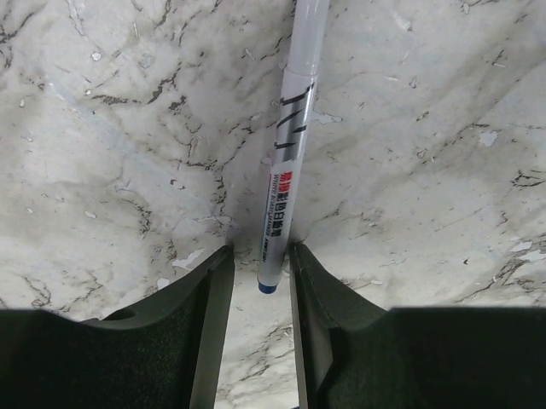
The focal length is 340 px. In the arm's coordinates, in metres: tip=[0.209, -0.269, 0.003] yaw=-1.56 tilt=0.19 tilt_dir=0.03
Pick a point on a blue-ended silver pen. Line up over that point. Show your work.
Blue-ended silver pen: pixel (286, 163)
Going straight down, the gripper lands at: (259, 250)
Error right in the picture ≈ 0.011 m
Error up in the picture ≈ 0.049 m
Picture right, in the arm's axes = (cos(yaw), sin(yaw)) = (cos(-1.56), sin(-1.56)) = (0.011, -1.000)
Picture up, in the arm's axes = (-sin(yaw), cos(yaw)) = (1.000, 0.011)
Move = error right * picture right + error up * picture up = 0.011 * (0.011, -1.000) + 0.049 * (1.000, 0.011) = (0.049, -0.010) m
New position = tip + move = (0.209, -0.269) + (0.049, -0.010) = (0.258, -0.279) m
Distance to move = sqrt(0.049^2 + (-0.010)^2) = 0.050 m
Lined up before moving (within 0.02 m)? 0.050 >= 0.02, so no
